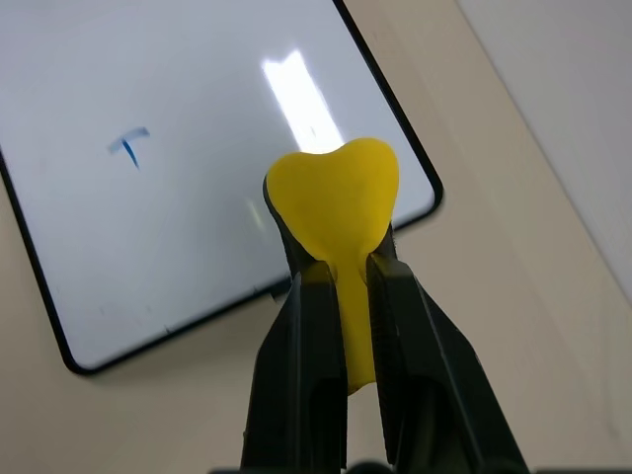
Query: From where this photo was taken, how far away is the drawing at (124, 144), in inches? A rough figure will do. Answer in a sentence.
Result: In camera coordinates, the drawing at (124, 144) has a depth of 8 inches.
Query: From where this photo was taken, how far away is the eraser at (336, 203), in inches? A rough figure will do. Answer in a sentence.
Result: In camera coordinates, the eraser at (336, 203) has a depth of 4 inches.
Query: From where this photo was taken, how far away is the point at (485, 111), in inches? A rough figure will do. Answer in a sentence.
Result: In camera coordinates, the point at (485, 111) has a depth of 10 inches.
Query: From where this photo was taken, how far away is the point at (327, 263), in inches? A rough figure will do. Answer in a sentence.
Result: In camera coordinates, the point at (327, 263) has a depth of 4 inches.
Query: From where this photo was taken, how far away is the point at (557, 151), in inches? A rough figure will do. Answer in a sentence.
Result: In camera coordinates, the point at (557, 151) has a depth of 10 inches.
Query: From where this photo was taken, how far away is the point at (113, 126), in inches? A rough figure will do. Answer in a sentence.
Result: In camera coordinates, the point at (113, 126) has a depth of 8 inches.
